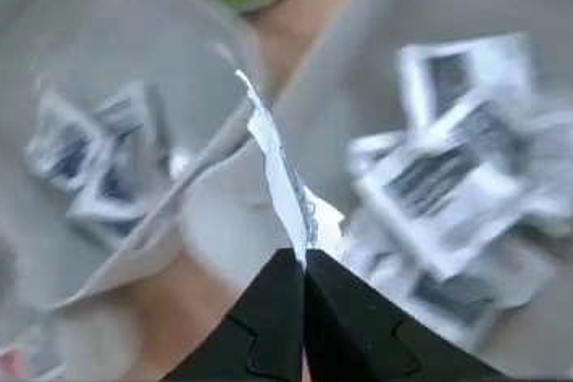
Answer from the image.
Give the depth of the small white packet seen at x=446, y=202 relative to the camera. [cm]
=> It's 22.2 centimeters away.
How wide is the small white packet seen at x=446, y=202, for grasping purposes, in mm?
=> It's about 54 millimeters across.
